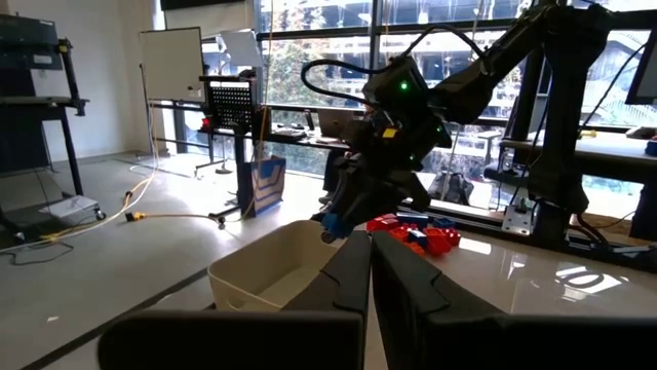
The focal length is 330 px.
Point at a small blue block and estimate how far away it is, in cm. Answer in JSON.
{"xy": [443, 222], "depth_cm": 69.3}
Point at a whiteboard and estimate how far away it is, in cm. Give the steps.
Location: (171, 54)
Edge pixels: (169, 30), (175, 100)
Size in the image = √((175 − 169)² + (100 − 30)²) = 70 px
Physical size ≈ 76.1 cm
Distance from the camera = focal length × physical size / size in the image = 330 × 76.1 / 70 = 358.8 cm
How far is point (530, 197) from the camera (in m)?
0.651
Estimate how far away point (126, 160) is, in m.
4.712
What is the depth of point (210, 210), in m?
3.094
